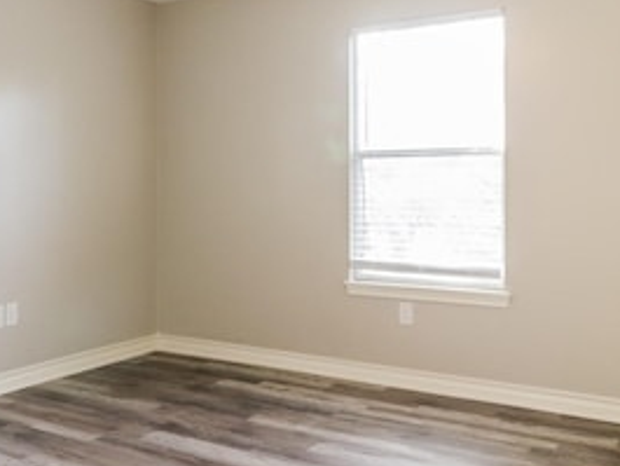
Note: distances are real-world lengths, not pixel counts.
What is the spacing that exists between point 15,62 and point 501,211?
296cm

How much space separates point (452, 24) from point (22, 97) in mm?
2585

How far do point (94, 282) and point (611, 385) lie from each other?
319cm

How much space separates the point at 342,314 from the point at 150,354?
4.95 ft

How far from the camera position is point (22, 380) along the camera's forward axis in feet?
13.8

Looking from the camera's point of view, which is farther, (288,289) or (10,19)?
(288,289)

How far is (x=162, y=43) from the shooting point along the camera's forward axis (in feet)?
17.3

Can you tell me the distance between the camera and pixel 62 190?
14.9 ft

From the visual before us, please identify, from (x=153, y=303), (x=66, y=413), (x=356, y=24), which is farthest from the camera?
(x=153, y=303)

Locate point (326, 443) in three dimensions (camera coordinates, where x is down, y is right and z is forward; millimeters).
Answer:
(1001, 65, 3431)

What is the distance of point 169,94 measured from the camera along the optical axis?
208 inches

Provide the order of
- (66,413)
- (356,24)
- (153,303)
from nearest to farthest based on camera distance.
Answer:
(66,413)
(356,24)
(153,303)

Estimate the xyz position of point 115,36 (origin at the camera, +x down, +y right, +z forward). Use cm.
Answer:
(-137, -137, 495)

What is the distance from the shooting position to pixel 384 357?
4536 mm

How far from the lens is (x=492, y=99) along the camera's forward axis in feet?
13.8

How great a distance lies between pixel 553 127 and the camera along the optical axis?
404 cm

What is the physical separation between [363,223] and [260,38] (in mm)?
1444

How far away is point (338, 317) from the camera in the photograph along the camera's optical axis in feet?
15.3

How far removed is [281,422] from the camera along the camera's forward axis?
12.2 ft

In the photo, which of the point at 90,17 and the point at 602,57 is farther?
the point at 90,17

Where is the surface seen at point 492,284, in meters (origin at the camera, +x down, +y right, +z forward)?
(0.30, 1.02, 4.24)

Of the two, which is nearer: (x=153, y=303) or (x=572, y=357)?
(x=572, y=357)

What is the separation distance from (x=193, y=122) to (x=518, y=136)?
226 centimetres
